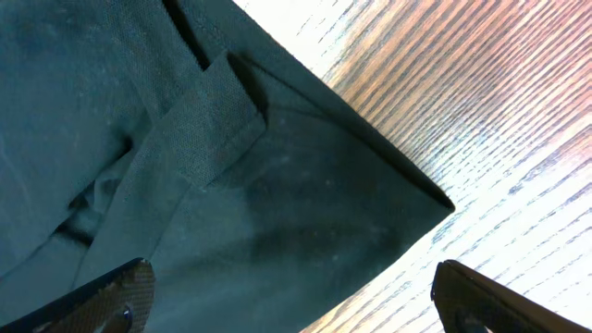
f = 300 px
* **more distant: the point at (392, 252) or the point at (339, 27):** The point at (392, 252).
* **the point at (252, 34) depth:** 14cm.
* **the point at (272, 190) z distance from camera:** 17cm.
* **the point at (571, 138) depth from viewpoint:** 14cm.
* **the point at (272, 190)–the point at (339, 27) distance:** 9cm.
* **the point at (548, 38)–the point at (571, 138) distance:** 5cm.
